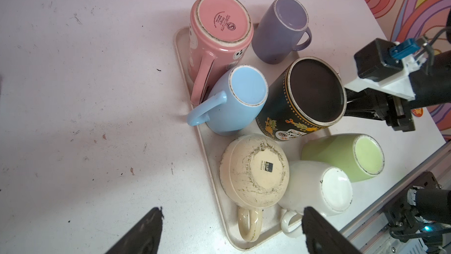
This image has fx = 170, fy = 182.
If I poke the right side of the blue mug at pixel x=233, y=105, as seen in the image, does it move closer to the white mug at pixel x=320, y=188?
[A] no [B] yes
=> A
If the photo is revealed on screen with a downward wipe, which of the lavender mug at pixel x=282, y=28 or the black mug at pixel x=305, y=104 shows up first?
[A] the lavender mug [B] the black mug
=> A
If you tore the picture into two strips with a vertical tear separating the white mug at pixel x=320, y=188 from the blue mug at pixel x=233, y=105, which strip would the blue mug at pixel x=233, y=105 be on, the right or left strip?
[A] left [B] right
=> A
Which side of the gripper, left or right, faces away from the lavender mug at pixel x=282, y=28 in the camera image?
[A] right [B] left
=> B
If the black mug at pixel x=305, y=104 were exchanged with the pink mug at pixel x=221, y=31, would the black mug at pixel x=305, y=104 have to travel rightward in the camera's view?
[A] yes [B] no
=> B
